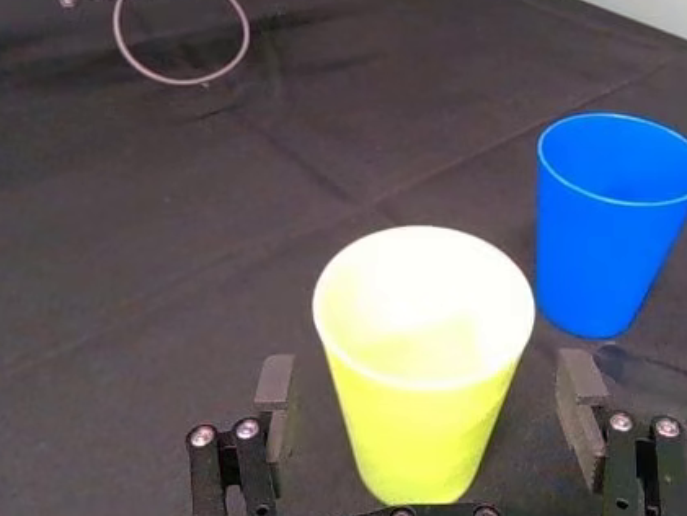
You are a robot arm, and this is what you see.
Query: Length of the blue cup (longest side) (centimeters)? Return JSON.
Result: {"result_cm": 9.5}
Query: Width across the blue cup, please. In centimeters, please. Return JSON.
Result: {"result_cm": 5.4}
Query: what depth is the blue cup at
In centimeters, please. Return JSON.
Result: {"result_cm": 28.4}
